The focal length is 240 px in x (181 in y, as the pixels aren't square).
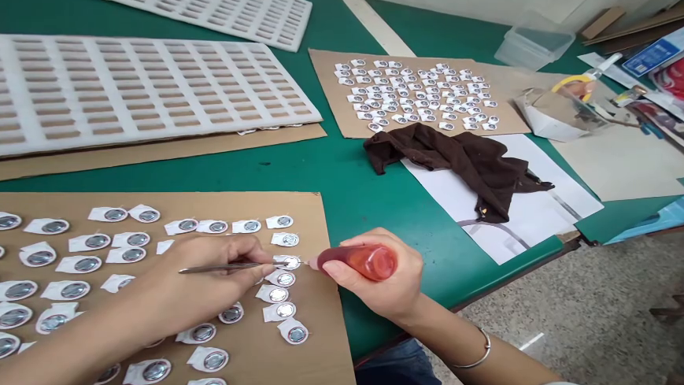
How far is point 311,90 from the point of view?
1.608 feet

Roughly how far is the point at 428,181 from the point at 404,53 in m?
0.461

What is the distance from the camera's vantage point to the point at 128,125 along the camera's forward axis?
34.0cm

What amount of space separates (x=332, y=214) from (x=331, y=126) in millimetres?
219

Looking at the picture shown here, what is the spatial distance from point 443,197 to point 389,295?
0.255m

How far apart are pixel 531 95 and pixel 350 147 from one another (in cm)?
53.5

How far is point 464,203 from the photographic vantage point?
387mm

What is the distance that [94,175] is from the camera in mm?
310

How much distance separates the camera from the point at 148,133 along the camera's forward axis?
0.340 m

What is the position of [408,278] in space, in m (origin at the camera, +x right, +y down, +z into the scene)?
(0.056, 0.096, 0.190)

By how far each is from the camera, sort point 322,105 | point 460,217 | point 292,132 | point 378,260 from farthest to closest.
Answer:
point 322,105 > point 292,132 > point 460,217 > point 378,260

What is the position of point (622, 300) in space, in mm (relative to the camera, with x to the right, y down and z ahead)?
(1876, 946, 1397)

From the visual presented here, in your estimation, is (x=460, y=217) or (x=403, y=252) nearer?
(x=403, y=252)

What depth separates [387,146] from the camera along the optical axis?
1.361 feet

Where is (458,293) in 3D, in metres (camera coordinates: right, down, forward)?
(0.151, 0.172, 0.286)

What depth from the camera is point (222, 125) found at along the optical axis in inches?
14.62

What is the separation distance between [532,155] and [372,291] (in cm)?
51.4

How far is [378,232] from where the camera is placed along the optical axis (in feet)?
0.714

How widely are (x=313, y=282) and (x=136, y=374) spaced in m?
0.164

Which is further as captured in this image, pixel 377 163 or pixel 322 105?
pixel 322 105

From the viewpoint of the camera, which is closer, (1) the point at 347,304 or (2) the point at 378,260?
(2) the point at 378,260

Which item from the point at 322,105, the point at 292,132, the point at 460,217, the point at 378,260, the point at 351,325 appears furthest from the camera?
the point at 322,105

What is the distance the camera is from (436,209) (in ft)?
1.205
